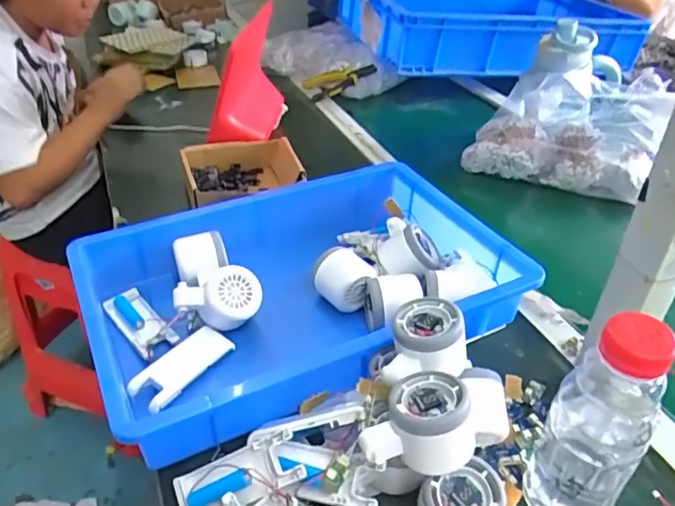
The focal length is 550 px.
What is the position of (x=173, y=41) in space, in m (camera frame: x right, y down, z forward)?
(-0.364, -0.467, 1.227)

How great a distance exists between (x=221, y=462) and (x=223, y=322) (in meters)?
0.17

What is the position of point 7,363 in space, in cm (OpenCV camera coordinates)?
(-84.3, 28.1, 141.7)

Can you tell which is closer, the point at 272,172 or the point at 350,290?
the point at 350,290

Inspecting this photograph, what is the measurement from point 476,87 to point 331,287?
73.4 centimetres

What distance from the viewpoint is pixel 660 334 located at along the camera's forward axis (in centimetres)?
33.2

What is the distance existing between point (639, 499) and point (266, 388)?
1.040 ft

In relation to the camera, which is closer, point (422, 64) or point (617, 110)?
point (617, 110)

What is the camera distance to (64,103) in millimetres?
979

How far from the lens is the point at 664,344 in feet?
1.08

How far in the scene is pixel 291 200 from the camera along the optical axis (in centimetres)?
69.0

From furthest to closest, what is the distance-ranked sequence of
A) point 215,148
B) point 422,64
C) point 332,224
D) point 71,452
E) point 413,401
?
point 71,452 → point 422,64 → point 215,148 → point 332,224 → point 413,401

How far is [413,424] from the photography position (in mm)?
387

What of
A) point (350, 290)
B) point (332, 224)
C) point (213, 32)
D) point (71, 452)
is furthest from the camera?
point (213, 32)

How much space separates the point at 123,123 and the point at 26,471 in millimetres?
867

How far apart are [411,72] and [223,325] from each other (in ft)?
2.42

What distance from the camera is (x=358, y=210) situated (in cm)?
73.7

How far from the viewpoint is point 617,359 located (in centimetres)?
33.1

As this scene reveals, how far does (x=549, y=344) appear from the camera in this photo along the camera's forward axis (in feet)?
1.94

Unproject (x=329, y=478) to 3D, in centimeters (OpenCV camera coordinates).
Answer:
(-0.6, 17.2, 42.3)

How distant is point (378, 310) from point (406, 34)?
666mm

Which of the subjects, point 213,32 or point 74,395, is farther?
point 213,32

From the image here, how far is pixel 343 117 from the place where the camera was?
3.413 feet
